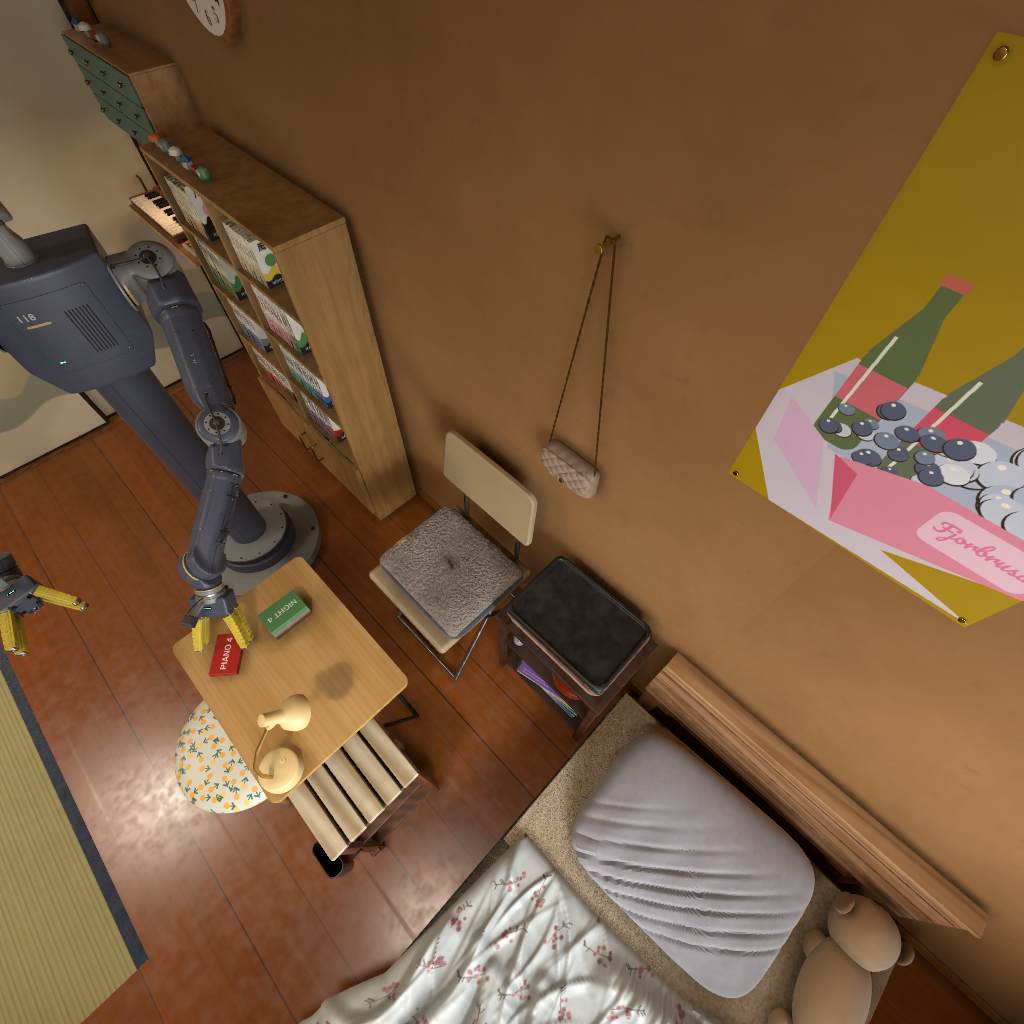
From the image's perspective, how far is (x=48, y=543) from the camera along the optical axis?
2.309 m

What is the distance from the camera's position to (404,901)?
1.619 meters

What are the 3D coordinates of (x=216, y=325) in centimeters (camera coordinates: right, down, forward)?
(-165.8, -104.6, 282.9)

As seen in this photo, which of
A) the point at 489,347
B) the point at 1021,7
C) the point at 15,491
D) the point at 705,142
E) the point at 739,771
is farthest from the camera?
the point at 15,491

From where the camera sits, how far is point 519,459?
1.521 m

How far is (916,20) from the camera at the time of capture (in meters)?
0.459

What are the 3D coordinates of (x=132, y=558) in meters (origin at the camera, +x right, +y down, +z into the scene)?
(-1.710, 0.210, 2.273)

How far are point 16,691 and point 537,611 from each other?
6.837 feet

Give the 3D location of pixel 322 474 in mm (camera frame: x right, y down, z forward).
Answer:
(-954, -189, 2539)

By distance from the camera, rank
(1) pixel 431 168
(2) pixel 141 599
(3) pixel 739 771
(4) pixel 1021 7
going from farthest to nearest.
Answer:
(2) pixel 141 599
(3) pixel 739 771
(1) pixel 431 168
(4) pixel 1021 7

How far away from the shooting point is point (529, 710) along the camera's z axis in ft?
6.359

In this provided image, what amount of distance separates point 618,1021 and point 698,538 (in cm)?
127.8

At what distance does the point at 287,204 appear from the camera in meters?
1.402

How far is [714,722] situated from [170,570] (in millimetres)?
2279

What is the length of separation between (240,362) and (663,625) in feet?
9.223

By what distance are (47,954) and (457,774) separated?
1.316 m

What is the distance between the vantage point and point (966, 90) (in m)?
0.462

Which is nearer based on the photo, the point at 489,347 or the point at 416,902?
the point at 489,347

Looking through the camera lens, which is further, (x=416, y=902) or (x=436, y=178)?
(x=416, y=902)

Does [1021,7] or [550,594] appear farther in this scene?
[550,594]

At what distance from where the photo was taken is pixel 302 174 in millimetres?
1429

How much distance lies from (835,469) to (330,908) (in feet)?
6.238

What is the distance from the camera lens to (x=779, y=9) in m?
0.519
